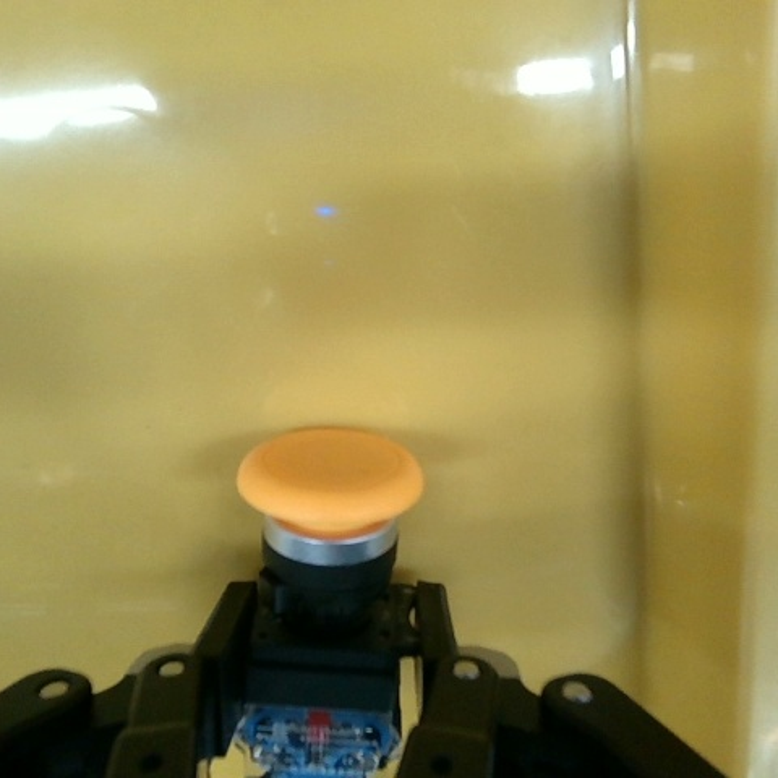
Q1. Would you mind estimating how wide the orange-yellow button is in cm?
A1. about 3.9cm

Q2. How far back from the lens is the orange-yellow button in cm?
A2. about 13.0cm

